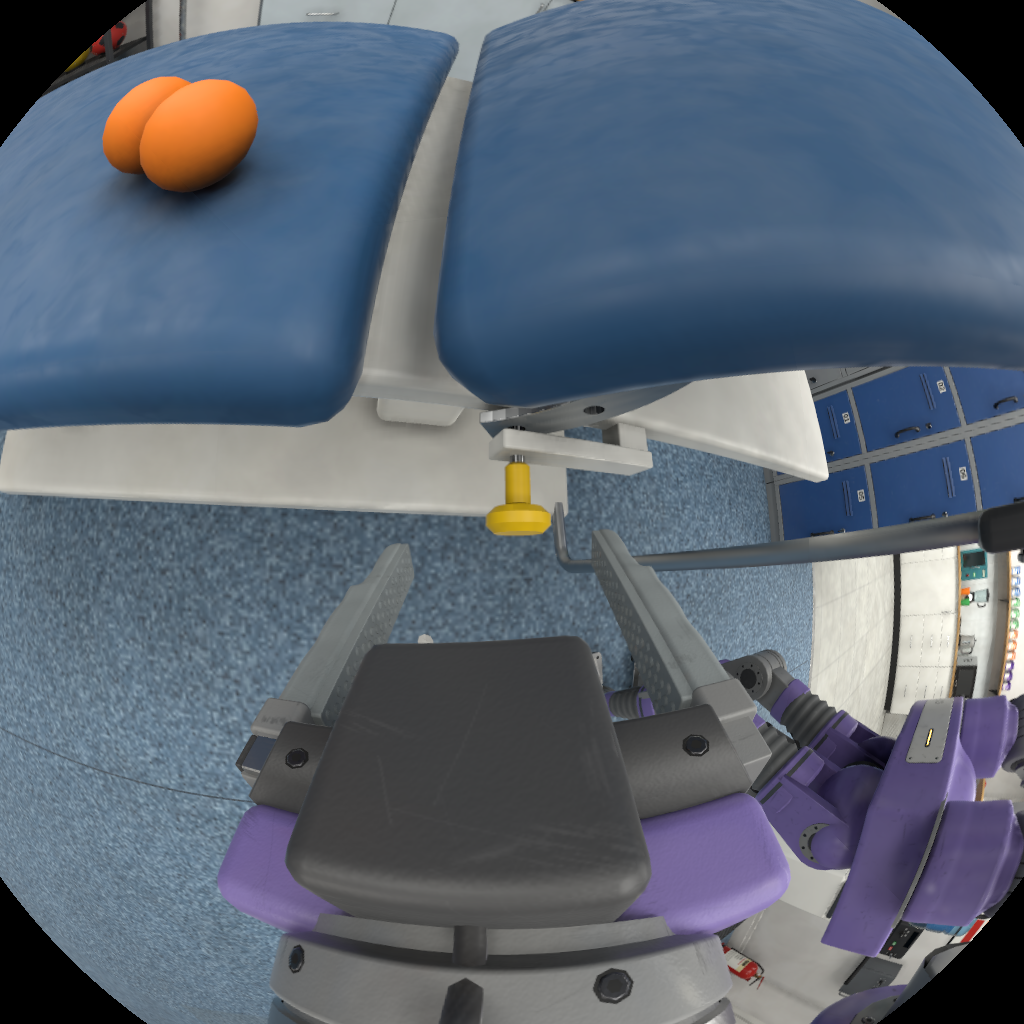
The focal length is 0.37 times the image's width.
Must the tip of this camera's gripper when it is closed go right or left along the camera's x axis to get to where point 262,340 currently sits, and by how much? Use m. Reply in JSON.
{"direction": "left", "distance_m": 0.087}

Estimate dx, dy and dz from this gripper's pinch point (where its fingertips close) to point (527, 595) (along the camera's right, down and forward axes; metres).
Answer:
(0.042, 0.180, 0.720)

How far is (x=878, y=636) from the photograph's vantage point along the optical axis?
83.76 inches

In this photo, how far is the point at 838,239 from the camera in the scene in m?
0.058

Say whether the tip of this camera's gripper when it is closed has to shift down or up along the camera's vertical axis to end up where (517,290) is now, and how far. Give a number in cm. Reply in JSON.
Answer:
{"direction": "up", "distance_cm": 8.8}

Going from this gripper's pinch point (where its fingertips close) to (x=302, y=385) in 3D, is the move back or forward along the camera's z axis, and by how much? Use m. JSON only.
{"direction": "back", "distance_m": 0.044}

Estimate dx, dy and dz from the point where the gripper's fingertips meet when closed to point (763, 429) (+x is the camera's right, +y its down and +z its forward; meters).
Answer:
(0.278, -0.108, 0.174)

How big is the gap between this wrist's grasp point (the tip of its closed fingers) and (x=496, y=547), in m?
0.711

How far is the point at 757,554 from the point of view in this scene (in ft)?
1.203

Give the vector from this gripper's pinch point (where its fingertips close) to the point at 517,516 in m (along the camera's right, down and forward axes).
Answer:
(0.008, -0.016, 0.047)

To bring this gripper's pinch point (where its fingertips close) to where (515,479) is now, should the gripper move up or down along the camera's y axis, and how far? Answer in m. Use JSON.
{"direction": "up", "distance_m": 0.039}

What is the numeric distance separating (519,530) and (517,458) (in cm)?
4.7

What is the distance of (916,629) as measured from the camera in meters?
2.134

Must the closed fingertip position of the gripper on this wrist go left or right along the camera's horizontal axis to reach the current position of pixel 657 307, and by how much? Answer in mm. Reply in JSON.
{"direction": "right", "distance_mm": 46}

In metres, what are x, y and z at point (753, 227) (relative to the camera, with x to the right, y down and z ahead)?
(0.068, -0.080, 0.070)

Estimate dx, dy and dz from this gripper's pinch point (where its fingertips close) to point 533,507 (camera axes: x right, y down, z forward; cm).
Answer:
(1.7, -2.1, 5.2)

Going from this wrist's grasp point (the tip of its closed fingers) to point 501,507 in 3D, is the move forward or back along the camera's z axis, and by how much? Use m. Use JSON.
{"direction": "forward", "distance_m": 0.054}

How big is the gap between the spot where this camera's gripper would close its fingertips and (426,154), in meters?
0.359

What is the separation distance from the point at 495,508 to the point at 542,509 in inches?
1.10

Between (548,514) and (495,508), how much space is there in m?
0.032
